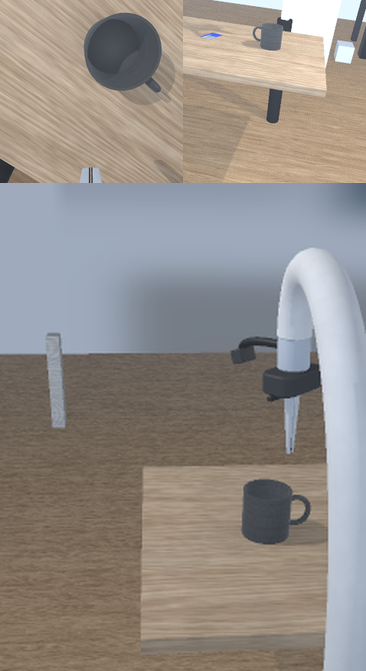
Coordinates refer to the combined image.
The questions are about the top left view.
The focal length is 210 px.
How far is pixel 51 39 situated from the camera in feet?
1.027

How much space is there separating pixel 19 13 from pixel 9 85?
0.364ft

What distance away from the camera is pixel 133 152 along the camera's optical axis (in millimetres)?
377

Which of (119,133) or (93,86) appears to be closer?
(93,86)

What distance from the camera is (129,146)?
37.2cm

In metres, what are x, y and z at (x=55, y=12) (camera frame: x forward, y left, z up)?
(0.303, 0.053, 0.114)

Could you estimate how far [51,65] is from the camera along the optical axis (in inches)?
12.77

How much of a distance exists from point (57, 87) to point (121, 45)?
120 millimetres

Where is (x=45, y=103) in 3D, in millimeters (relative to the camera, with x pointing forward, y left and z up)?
(342, 76, -19)

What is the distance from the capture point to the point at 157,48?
9.56 inches

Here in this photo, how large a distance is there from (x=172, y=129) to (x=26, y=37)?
28.6 cm

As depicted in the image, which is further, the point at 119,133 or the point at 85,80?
the point at 119,133

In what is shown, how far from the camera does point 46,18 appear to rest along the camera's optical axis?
304 millimetres

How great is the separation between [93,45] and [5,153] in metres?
0.240

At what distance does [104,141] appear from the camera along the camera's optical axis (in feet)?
1.205

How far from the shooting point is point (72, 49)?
1.046 feet

